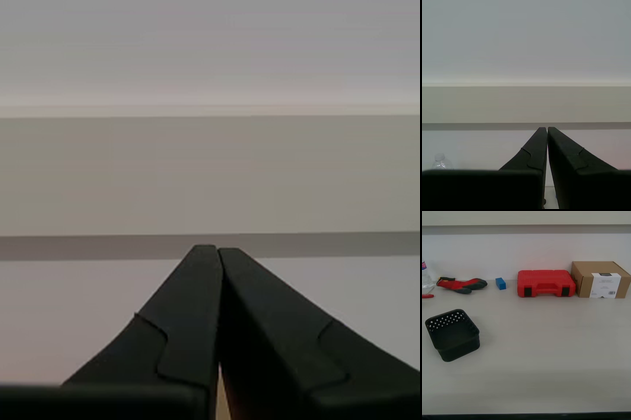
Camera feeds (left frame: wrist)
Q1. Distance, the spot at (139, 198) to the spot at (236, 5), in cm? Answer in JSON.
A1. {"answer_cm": 16.4}

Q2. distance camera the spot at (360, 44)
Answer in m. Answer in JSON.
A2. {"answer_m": 0.430}

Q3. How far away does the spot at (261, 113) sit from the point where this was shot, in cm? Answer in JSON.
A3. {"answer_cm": 43.3}

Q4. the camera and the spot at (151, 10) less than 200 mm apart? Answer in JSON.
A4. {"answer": false}

